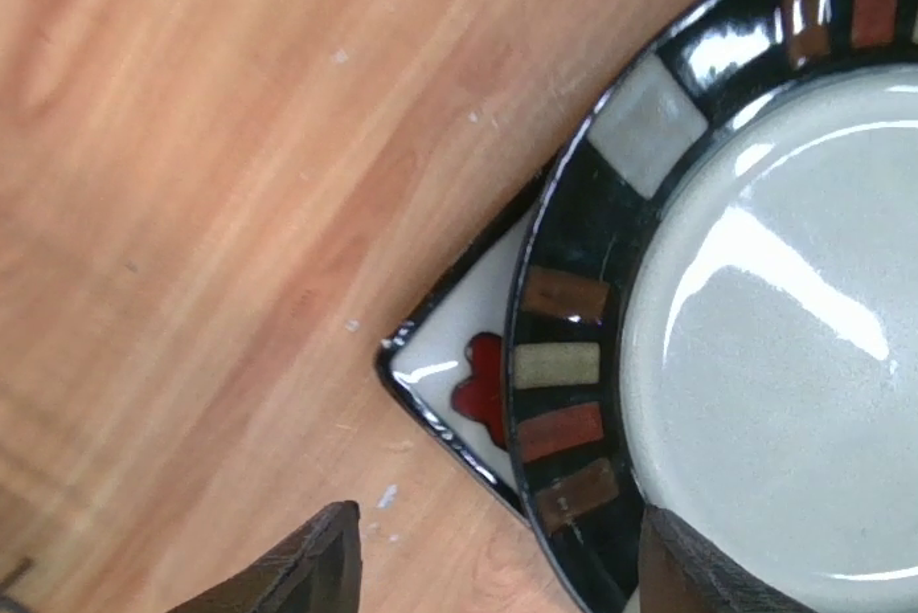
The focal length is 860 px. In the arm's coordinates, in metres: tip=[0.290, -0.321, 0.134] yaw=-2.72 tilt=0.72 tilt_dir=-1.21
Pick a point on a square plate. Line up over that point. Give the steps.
Square plate: pixel (471, 364)
Spot straight below the gripper: (486, 432)
Error right in the picture ≈ -0.004 m
Error up in the picture ≈ 0.020 m
Picture right, in the arm's axes = (cos(yaw), sin(yaw)) = (cos(-2.72), sin(-2.72)) = (-0.912, -0.409)
Picture up, in the arm's axes = (-sin(yaw), cos(yaw)) = (0.409, -0.912)
Move = error right · picture right + error up · picture up = -0.004 · (-0.912, -0.409) + 0.020 · (0.409, -0.912) = (0.012, -0.017) m
Target = tip + move = (0.290, -0.321) + (0.012, -0.017) = (0.302, -0.338) m
Length of the move = √(0.012² + (-0.017)²) = 0.021 m
Already lined up (within 0.02 m)? 0.021 ≥ 0.02, so no
